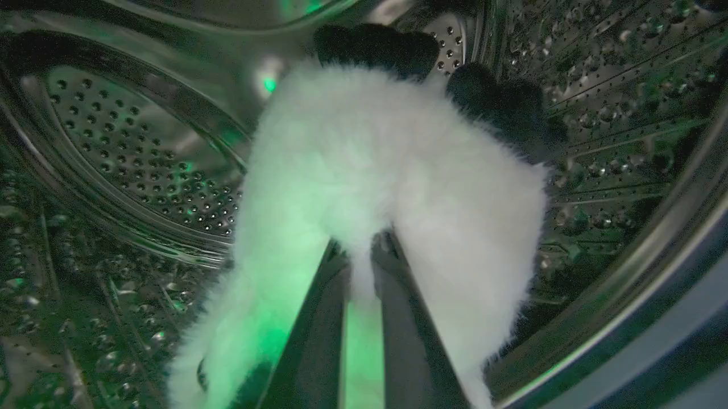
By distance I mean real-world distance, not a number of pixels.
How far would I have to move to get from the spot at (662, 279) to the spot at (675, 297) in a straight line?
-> 0.007 metres
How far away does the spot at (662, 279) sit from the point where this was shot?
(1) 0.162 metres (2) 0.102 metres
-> (2)
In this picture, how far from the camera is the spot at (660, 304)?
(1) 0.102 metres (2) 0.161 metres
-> (1)
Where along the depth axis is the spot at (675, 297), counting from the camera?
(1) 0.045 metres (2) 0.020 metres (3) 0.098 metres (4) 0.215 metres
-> (3)
